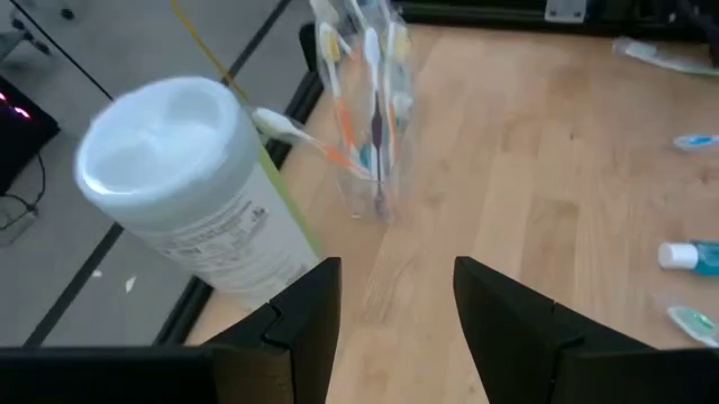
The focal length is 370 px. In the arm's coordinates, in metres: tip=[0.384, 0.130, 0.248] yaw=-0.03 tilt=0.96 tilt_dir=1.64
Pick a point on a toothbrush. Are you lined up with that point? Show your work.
Toothbrush: pixel (328, 35)
Going straight down, the gripper lands at: (417, 390)
Error right in the image ≈ -0.051 m
Error up in the image ≈ 0.254 m
Image right, in the arm's axes = (cos(yaw), sin(yaw)) = (cos(-0.03), sin(-0.03)) = (1.000, -0.030)
Image up, in the arm's axes = (-sin(yaw), cos(yaw)) = (0.030, 1.000)
Move = error right · image right + error up · image up = -0.051 · (1.000, -0.030) + 0.254 · (0.030, 1.000) = (-0.043, 0.256) m
Goal = tip + move = (0.384, 0.130) + (-0.043, 0.256) = (0.341, 0.386) m
Length of the move = √((-0.043)² + 0.256²) = 0.260 m
Lined up (within 0.02 m)? 0.260 ≥ 0.02, so no
